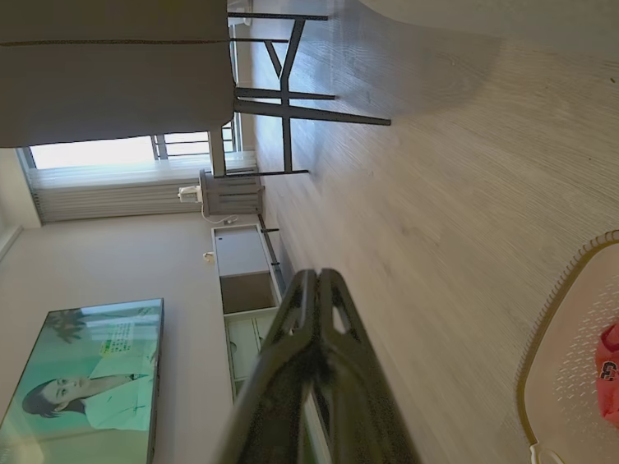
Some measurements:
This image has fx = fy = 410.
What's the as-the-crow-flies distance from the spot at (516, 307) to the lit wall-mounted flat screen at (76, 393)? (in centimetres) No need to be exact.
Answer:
Around 230 cm
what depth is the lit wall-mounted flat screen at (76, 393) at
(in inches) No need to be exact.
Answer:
Around 86 in
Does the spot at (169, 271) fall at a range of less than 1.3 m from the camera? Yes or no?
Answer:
No
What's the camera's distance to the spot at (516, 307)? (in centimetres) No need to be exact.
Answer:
Around 69 cm
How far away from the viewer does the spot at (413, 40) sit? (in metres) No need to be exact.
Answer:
Around 0.90 m
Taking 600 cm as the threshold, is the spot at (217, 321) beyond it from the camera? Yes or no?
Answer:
No
